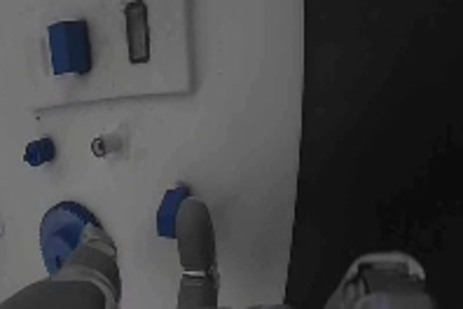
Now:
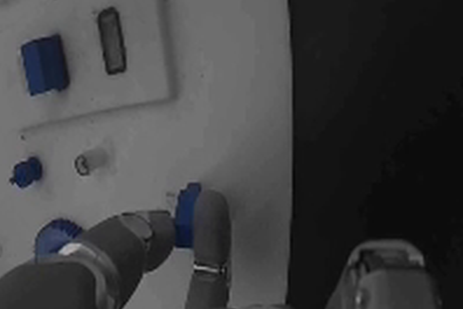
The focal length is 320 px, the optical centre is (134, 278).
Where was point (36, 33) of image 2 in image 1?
[61, 17]
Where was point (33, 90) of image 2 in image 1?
[56, 70]
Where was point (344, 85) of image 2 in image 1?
[350, 95]
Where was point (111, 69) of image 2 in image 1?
[134, 58]
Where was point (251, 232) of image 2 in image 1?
[256, 224]
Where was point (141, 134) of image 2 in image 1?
[157, 123]
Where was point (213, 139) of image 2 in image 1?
[227, 133]
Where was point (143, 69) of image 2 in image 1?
[166, 61]
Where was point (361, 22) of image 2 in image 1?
[368, 40]
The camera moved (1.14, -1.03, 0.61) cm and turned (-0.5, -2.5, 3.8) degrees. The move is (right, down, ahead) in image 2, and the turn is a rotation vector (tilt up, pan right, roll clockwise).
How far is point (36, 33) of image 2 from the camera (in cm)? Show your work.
Same point in image 1: (61, 17)
Lens distortion: too large to triangulate
Depth ≈ 15.0 cm
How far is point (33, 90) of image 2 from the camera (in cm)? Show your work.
Same point in image 1: (56, 70)
Lens distortion: too large to triangulate
Depth ≈ 14.6 cm
